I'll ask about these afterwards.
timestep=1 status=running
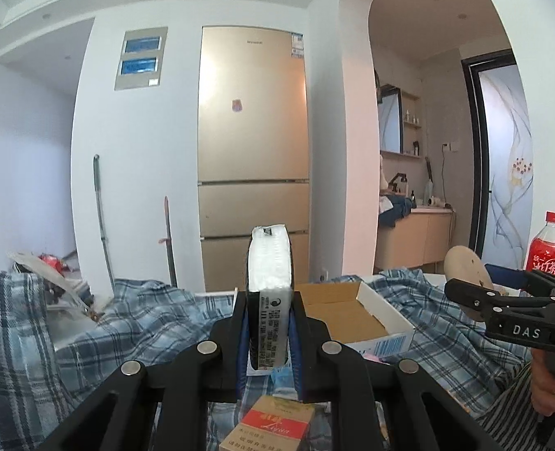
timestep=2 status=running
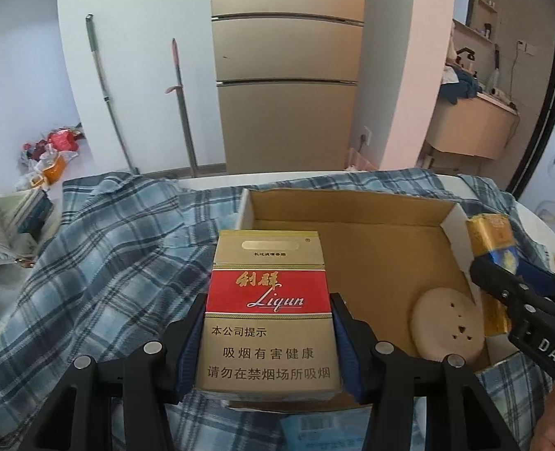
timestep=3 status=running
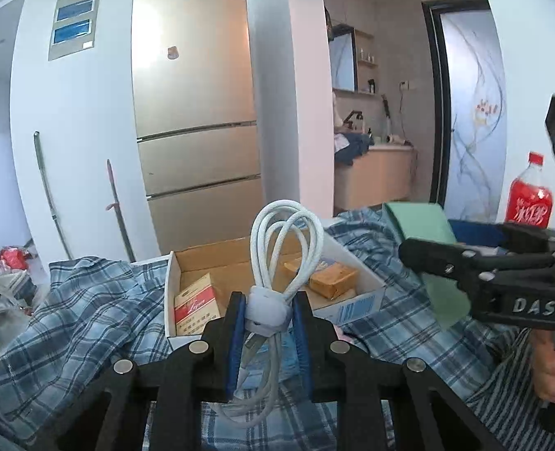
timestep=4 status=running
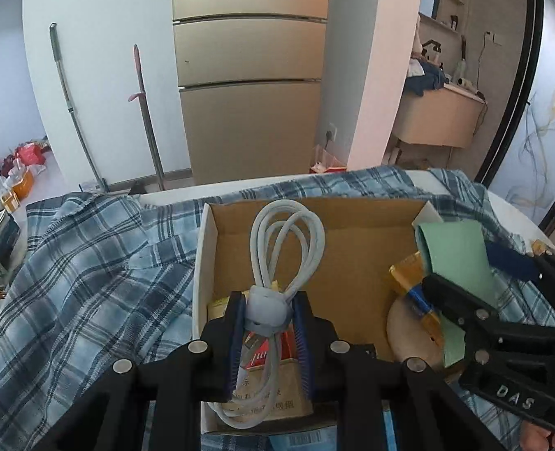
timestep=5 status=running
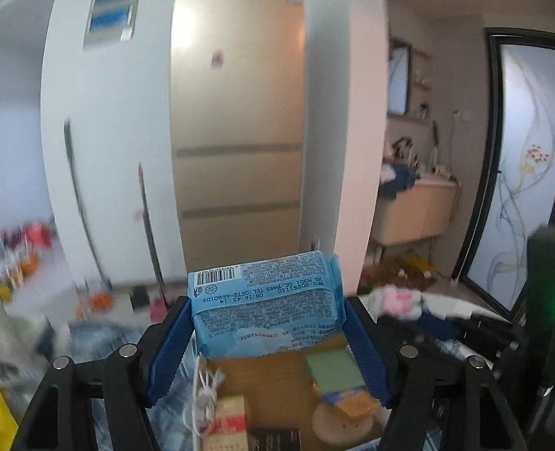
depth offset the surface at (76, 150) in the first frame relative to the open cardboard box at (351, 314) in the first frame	82.4 cm
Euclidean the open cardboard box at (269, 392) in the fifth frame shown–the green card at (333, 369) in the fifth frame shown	9.6 cm
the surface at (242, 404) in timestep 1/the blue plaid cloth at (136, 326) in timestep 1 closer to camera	the surface at (242, 404) in timestep 1
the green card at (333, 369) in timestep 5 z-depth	31.3 cm
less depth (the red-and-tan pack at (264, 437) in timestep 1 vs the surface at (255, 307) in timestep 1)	the surface at (255, 307) in timestep 1
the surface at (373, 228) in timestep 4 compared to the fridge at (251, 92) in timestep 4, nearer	the surface at (373, 228) in timestep 4
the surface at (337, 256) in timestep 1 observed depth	146.8 cm
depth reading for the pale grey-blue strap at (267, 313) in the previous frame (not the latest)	10.7 cm
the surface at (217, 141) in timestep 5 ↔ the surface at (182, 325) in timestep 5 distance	88.8 cm
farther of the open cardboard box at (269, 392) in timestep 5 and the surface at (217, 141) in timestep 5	the surface at (217, 141) in timestep 5
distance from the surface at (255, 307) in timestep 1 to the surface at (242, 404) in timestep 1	19.0 cm
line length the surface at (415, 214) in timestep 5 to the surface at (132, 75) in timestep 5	186.8 cm
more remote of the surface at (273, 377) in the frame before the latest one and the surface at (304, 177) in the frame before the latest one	the surface at (304, 177) in the frame before the latest one
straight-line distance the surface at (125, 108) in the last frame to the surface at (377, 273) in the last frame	206.7 cm
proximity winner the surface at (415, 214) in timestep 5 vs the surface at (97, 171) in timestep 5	the surface at (97, 171) in timestep 5
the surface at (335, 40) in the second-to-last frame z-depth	104.6 cm
